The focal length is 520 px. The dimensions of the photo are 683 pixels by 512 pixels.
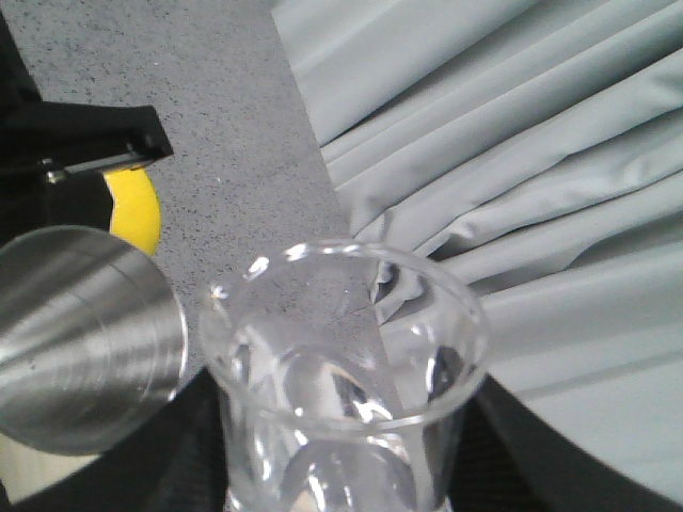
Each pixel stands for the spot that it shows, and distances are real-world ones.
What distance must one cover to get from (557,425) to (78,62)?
55.7 centimetres

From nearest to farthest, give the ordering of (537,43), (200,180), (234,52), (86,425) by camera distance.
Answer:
(86,425)
(200,180)
(537,43)
(234,52)

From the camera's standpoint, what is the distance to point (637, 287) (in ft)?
1.58

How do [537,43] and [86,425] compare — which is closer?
[86,425]

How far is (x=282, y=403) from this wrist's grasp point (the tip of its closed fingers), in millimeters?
22

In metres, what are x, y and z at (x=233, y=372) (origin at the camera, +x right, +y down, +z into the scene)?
(-0.022, 0.025, 0.102)

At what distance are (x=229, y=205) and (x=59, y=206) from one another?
0.34m

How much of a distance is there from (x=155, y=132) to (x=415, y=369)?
128 millimetres

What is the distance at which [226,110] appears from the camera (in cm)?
51.6

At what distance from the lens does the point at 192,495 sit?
0.256 feet

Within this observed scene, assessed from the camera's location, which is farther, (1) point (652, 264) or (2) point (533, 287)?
(2) point (533, 287)

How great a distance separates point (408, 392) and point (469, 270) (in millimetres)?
454

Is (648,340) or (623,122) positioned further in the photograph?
(648,340)

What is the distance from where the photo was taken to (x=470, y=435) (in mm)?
92

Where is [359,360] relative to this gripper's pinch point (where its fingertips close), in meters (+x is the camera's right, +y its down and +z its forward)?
(0.002, -0.008, -0.008)

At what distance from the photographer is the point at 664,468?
0.49 m

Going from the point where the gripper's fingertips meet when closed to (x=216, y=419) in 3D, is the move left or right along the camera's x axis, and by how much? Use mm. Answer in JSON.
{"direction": "left", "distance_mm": 23}

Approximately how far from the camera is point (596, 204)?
488 millimetres

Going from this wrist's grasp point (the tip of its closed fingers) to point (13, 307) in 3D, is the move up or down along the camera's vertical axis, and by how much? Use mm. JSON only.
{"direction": "up", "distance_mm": 19}

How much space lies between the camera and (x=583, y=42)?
0.48m

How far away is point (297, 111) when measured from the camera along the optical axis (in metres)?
0.63

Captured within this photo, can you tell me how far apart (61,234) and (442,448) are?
0.281 feet

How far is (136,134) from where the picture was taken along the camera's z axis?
18.0 cm

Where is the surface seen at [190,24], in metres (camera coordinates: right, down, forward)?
(-0.153, -0.217, 0.518)

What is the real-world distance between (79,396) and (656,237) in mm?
496

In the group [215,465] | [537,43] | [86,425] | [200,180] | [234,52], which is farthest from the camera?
[234,52]

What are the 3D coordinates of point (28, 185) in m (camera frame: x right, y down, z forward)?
(-0.080, -0.015, 0.134)
